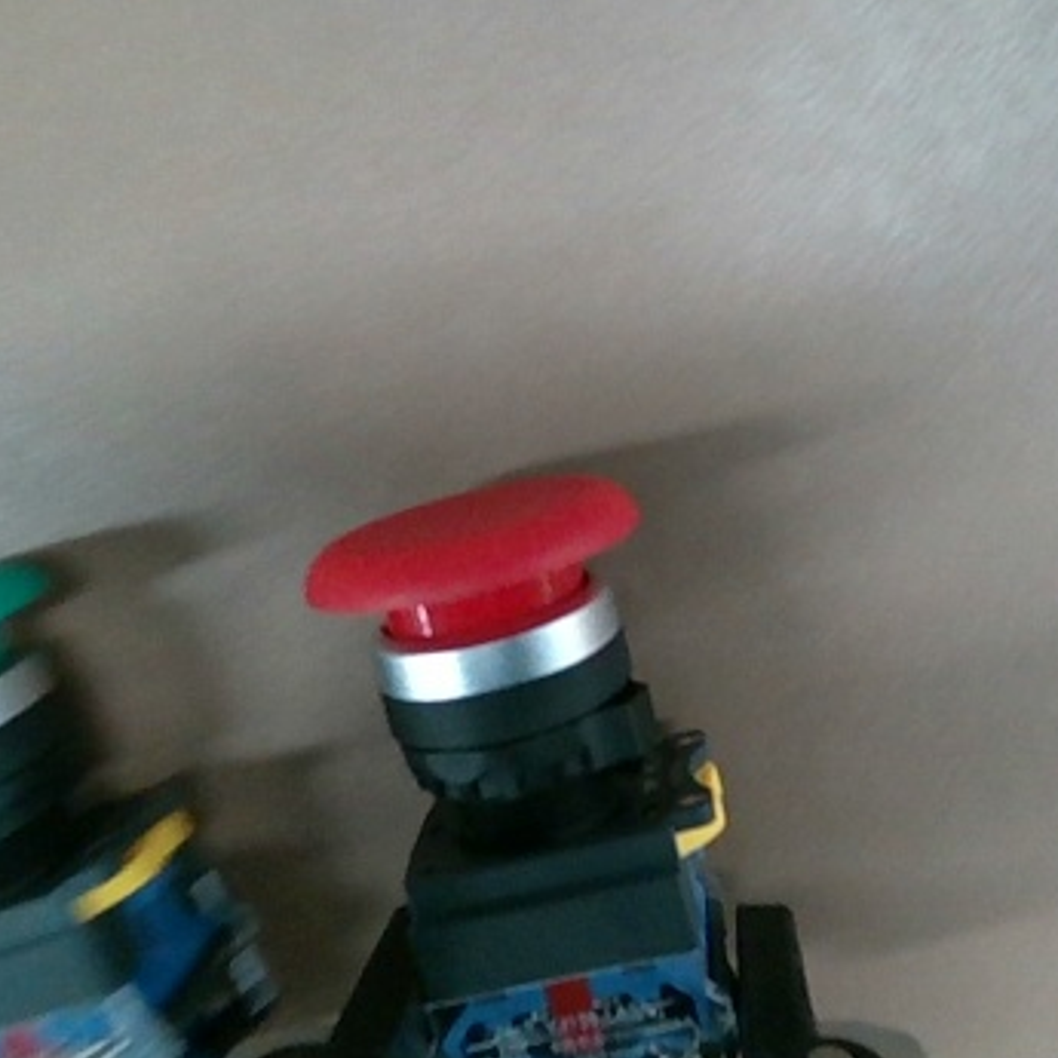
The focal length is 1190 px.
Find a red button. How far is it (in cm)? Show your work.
Location: (483, 562)
Edge pixels: (316, 607), (634, 527)
Span in the image = sqrt((634 - 316)**2 + (607 - 527)**2) = 328 px
Physical span ~ 3.9 cm
Distance = focal length * physical span / span in the image = 1190 * 3.9 / 328 = 14.1 cm
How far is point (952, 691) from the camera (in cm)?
17.0
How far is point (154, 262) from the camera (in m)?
0.161
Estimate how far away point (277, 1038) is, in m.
0.189
